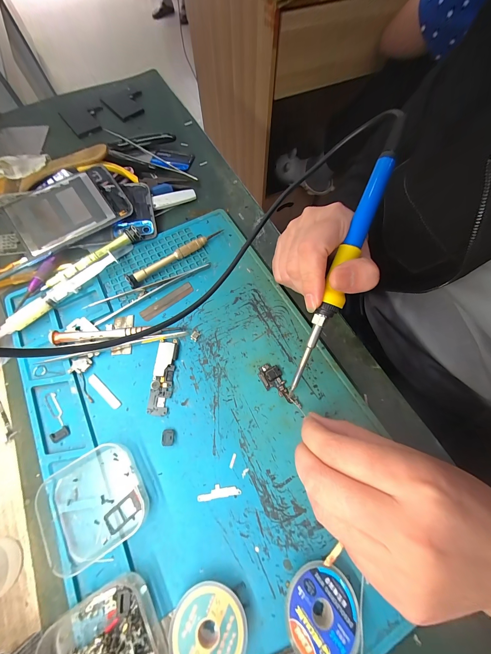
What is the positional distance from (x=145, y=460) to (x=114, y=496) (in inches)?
1.15

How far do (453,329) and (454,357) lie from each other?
3.6 centimetres

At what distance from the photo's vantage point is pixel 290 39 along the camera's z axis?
513 mm

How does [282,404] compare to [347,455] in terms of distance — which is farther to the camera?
[282,404]

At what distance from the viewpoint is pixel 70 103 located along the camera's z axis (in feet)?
1.19

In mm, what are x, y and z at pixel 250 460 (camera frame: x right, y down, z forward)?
(4, 105, 190)

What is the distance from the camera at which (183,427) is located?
0.20 meters

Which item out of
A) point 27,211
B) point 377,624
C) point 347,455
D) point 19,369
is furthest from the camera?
point 27,211

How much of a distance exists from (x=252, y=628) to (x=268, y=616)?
0.01m

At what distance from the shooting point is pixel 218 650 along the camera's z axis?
14.2 cm

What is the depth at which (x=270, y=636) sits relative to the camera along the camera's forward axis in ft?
0.50

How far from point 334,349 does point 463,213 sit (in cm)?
18.5

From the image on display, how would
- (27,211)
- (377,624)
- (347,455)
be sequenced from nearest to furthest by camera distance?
(347,455), (377,624), (27,211)

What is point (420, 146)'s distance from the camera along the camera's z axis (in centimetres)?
21.4

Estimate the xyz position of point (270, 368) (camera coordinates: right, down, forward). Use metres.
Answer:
(0.022, 0.037, 0.215)

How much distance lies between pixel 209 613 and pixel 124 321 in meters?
0.22

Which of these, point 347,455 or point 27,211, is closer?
point 347,455

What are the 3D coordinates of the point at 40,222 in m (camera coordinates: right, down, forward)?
(-0.215, -0.110, 0.254)

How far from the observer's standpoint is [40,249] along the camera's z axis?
0.814 feet

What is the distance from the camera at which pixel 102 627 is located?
0.491 ft

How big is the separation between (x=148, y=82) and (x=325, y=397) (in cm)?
54.7

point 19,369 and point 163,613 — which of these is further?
point 19,369

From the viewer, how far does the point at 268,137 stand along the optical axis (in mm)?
749
